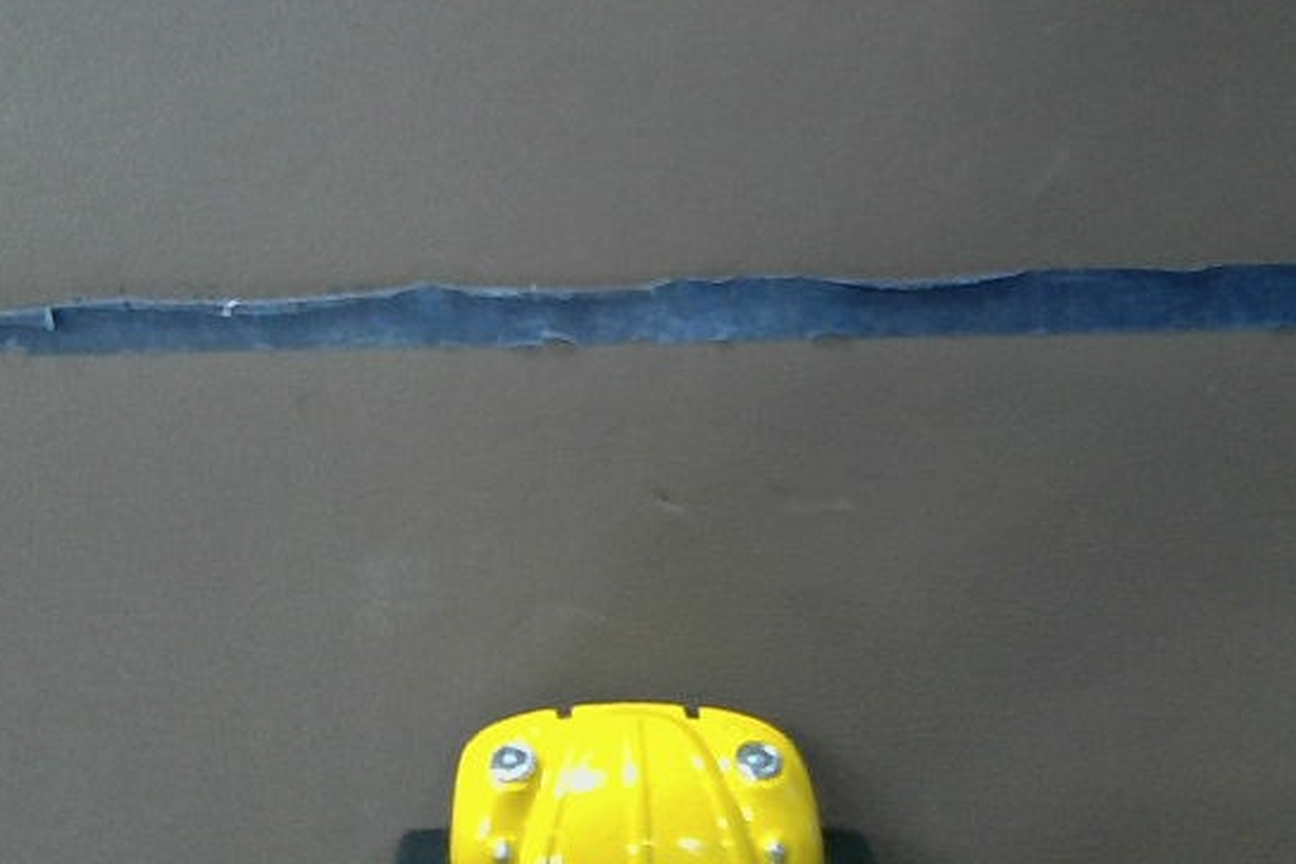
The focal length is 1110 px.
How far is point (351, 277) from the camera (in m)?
0.166
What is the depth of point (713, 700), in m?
0.159
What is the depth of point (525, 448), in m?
0.163
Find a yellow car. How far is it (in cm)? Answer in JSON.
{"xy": [646, 781], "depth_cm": 13.4}
